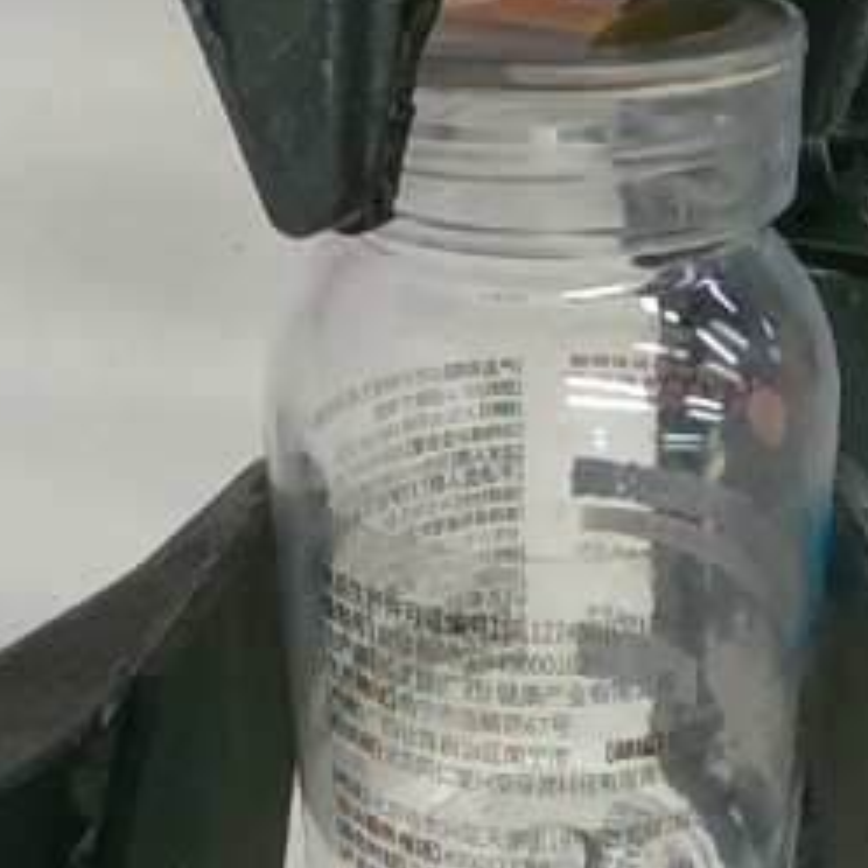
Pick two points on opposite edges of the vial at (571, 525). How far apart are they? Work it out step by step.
True size ≈ 4.5 cm
Edges: (278, 525), (824, 525)
Size in the image = 824 - 278 = 546 px
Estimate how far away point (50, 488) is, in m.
0.283
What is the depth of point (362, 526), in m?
0.104
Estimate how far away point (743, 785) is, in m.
0.114
